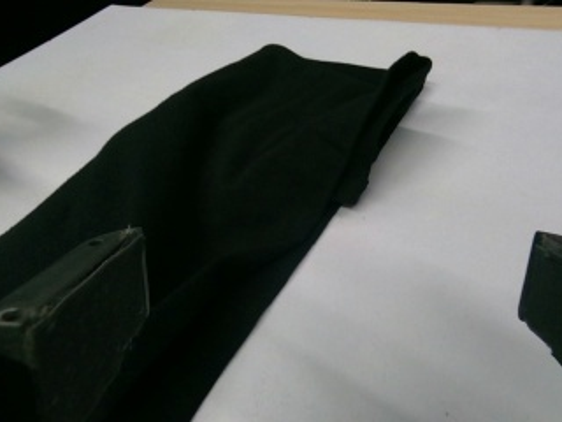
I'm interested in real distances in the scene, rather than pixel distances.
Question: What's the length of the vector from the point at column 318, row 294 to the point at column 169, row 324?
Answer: 7.4 cm

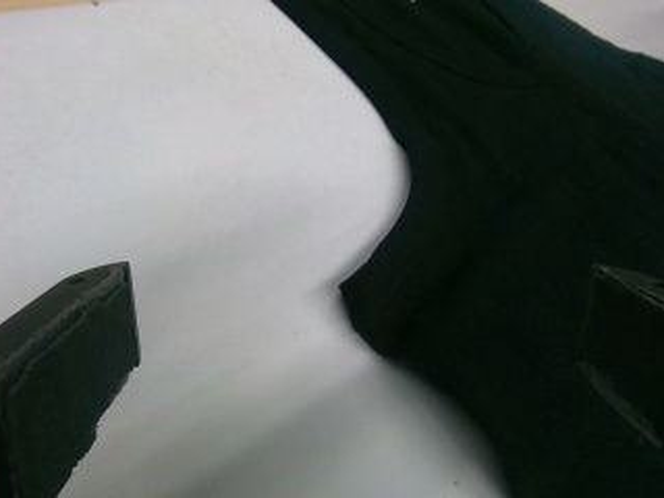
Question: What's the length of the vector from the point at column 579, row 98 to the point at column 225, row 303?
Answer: 24.6 cm

